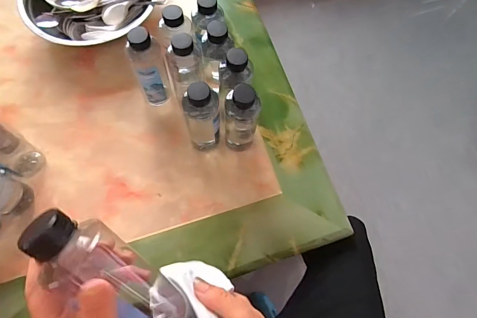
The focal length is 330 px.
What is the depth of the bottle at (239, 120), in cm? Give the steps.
Endpoints: (242, 82), (242, 150)
Real size ≈ 10.7 cm
Size in pixels = 150 - 82 = 68 px
Distance from the camera = focal length × real size / size in pixels = 330 × 10.7 / 68 = 51.9 cm
